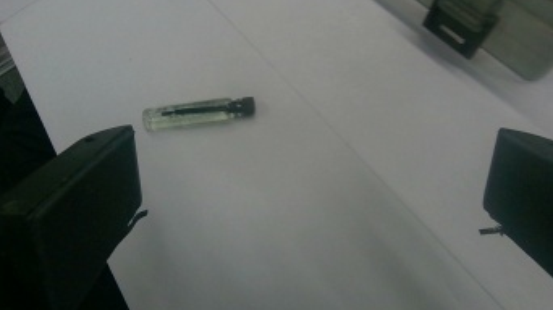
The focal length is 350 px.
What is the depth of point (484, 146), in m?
0.142
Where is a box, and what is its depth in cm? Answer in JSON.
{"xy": [518, 2], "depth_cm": 12.5}
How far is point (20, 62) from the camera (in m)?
0.196
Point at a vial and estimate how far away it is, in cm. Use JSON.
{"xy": [199, 113], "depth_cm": 16.0}
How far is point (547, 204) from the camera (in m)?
0.074
